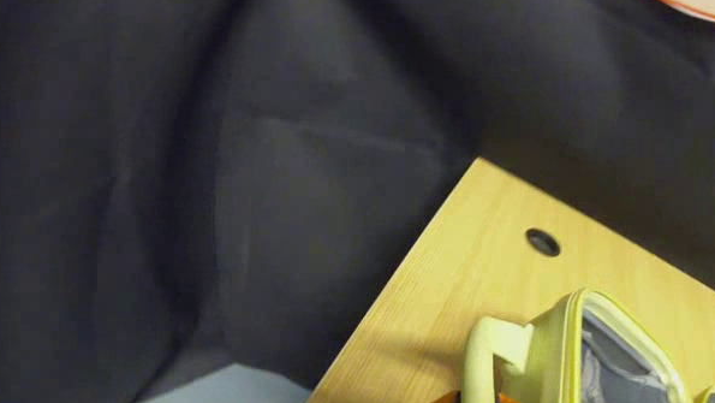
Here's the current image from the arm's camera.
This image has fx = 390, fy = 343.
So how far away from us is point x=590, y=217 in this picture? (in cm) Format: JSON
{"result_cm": 55.3}
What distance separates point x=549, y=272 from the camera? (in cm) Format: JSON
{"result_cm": 46.7}
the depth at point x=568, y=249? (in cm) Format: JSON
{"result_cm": 51.1}
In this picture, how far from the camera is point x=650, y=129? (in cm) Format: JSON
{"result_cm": 40.4}
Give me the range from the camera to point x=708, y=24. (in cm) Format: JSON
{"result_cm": 27.2}
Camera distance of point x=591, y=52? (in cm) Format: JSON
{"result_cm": 39.3}
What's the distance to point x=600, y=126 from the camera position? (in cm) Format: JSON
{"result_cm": 44.9}
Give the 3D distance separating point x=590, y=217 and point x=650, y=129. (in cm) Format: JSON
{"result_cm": 21.2}
